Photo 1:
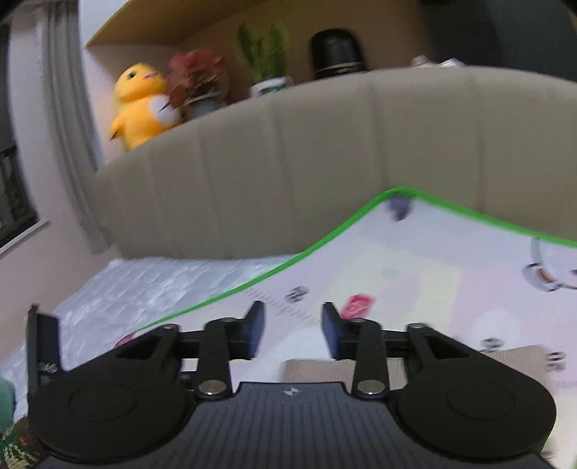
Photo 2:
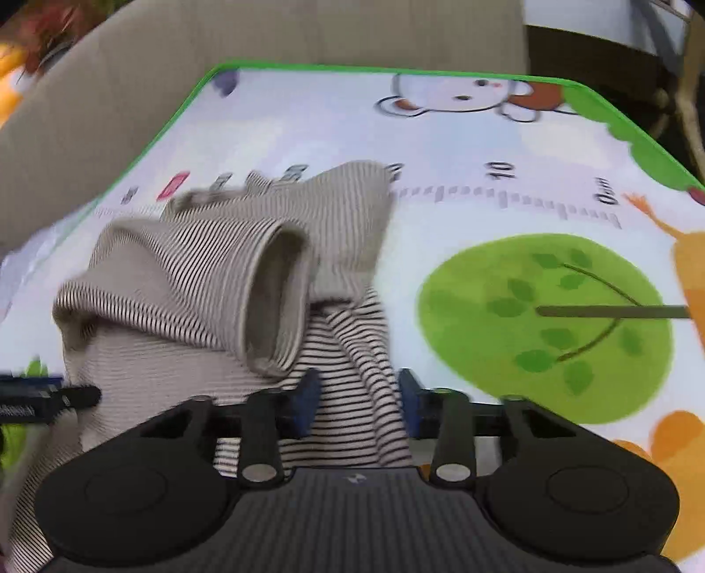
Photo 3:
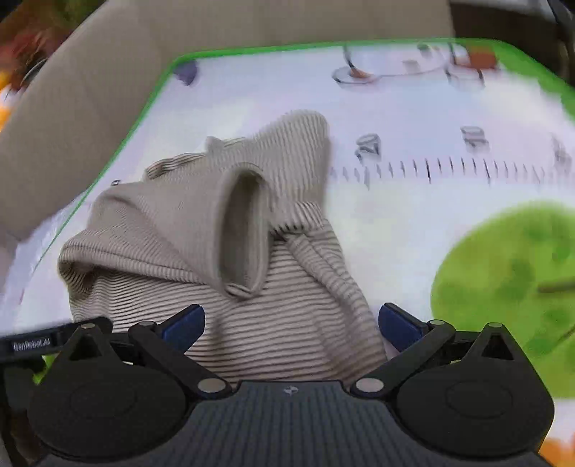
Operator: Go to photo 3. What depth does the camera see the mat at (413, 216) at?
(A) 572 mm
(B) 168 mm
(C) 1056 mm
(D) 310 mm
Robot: (B)
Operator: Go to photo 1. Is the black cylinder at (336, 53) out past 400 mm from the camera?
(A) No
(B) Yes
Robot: (B)
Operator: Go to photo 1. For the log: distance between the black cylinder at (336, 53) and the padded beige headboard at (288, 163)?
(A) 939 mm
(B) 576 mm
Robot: (B)
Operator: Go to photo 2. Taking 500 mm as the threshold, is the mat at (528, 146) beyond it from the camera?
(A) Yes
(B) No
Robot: (B)
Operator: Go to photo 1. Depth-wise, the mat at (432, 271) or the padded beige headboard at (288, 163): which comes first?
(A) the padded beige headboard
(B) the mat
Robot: (B)
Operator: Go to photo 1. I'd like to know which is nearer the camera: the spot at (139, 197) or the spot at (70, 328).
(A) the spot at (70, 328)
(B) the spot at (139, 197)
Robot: (A)
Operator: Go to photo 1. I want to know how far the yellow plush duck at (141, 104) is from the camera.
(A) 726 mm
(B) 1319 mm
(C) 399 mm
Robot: (A)
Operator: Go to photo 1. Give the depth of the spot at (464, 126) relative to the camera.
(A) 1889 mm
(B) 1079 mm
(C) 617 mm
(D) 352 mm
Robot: (D)
